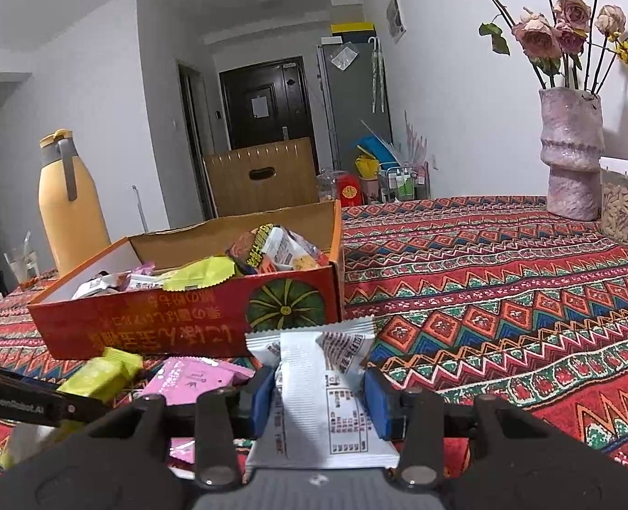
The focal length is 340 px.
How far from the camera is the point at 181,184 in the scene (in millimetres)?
3103

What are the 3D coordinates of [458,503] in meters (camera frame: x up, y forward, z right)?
(-0.040, 0.041, 0.024)

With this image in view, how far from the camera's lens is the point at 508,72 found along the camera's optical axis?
2.708 feet

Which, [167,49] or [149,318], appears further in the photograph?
[167,49]

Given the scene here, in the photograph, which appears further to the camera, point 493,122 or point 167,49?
point 167,49

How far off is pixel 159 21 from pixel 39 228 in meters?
2.43

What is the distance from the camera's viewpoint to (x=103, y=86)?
232.6cm

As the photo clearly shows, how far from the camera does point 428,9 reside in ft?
4.30

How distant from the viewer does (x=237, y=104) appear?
4.48 m

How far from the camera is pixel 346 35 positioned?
2.71 metres

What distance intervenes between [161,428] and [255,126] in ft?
16.30

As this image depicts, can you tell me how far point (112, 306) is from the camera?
24.7 cm

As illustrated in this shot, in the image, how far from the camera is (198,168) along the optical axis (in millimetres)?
3617

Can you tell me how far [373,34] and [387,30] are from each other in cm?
48.7

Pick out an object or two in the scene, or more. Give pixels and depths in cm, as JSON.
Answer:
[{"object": "white snack packet", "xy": [314, 385], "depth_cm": 12.1}]

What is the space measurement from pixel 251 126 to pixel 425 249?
4.67 meters

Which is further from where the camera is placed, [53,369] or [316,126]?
[316,126]

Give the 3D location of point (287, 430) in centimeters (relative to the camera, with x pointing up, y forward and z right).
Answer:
(-6.1, 10.9, -1.0)
